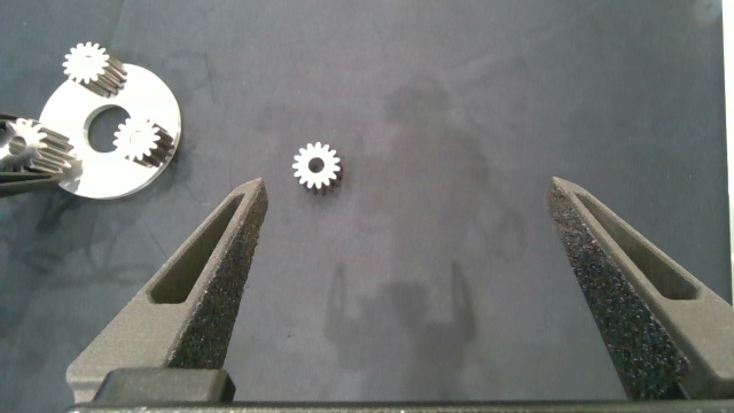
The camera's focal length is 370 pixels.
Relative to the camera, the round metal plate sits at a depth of 14.4 inches.
